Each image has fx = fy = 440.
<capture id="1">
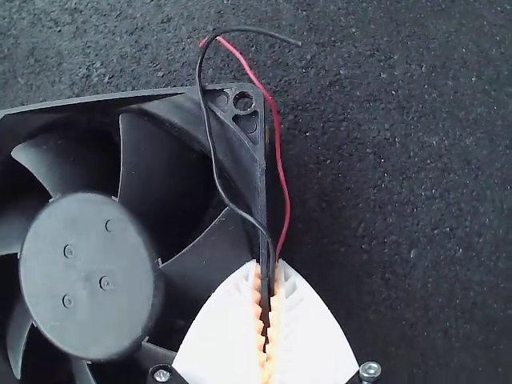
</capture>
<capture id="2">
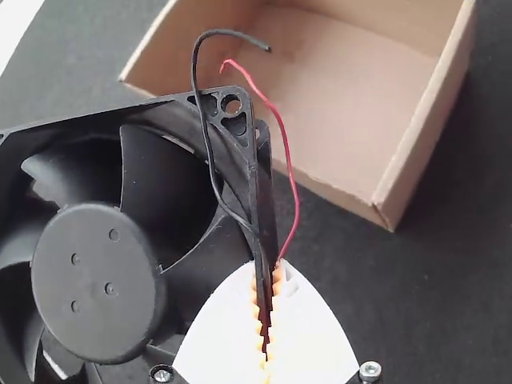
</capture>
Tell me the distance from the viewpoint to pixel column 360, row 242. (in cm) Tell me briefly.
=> Somewhere near 26.9 cm.
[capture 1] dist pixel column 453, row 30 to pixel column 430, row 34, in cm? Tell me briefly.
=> They're about 1.2 cm apart.
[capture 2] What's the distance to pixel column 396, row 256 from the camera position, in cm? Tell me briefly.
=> 25.9 cm or so.
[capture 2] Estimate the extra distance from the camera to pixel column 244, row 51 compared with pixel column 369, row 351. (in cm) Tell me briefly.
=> 7.7 cm more distance.
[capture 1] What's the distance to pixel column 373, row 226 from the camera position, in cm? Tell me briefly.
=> The camera is 14.1 cm from pixel column 373, row 226.
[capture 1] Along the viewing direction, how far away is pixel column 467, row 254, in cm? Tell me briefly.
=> 13.8 cm or so.
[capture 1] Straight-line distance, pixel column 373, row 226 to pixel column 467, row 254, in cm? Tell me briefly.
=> Close to 3.7 cm.
